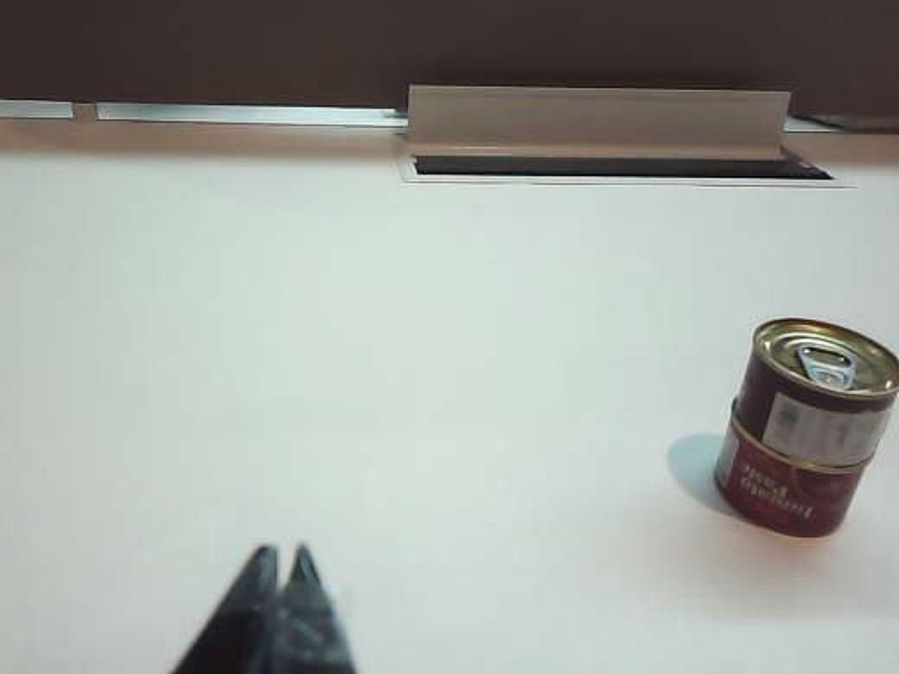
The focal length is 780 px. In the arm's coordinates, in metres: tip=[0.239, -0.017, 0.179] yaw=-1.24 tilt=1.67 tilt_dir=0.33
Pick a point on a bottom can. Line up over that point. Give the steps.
Bottom can: pixel (782, 486)
Going straight down, the gripper lands: below the image
Gap right in the image ≈ 0.183 m
Gap up in the image ≈ 0.191 m
Image right, in the arm's axes = (cos(yaw), sin(yaw)) = (cos(-1.24), sin(-1.24)) = (0.325, -0.946)
Image up, in the arm's axes = (-sin(yaw), cos(yaw)) = (0.946, 0.325)
Move = gap right · image right + gap up · image up = 0.183 · (0.325, -0.946) + 0.191 · (0.946, 0.325) = (0.240, -0.111) m
Goal = tip + move = (0.239, -0.017) + (0.240, -0.111) = (0.479, -0.128) m
Distance to move = √(0.240² + (-0.111)²) = 0.264 m
Already lined up (within 0.02 m)? 0.264 ≥ 0.02, so no
